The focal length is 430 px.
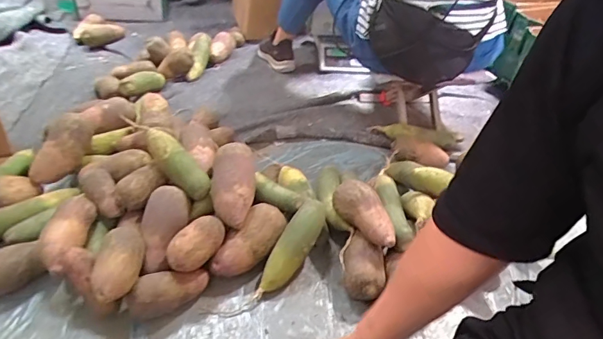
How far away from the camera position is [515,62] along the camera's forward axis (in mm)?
1485

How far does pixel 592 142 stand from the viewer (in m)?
0.22

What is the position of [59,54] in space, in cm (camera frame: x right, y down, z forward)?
(-85.6, -40.6, 153.7)

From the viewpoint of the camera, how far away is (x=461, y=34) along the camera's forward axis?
3.426 feet

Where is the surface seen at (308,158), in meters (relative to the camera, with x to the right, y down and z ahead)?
(0.020, -0.030, 1.146)

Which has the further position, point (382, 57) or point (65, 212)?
point (382, 57)

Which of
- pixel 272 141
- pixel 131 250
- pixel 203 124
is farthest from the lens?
pixel 272 141

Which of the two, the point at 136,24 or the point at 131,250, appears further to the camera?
the point at 136,24

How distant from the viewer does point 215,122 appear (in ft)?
3.70

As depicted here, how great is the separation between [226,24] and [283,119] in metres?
1.03

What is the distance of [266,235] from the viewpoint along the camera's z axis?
0.80m

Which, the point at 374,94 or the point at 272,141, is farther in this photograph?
the point at 374,94

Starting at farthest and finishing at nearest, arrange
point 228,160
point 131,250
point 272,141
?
point 272,141 > point 228,160 > point 131,250

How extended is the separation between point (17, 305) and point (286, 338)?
0.45 m

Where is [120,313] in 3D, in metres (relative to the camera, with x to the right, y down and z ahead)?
(-0.303, 0.241, 0.724)

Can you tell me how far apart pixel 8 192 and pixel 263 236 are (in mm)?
517

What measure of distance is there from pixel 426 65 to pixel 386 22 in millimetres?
137

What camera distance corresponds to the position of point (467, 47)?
1.02 meters

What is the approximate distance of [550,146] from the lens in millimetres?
239

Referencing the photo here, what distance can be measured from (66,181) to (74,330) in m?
0.39

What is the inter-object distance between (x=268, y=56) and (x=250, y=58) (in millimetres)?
163

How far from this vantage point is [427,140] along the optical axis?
1156mm

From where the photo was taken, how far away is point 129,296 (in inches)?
26.61
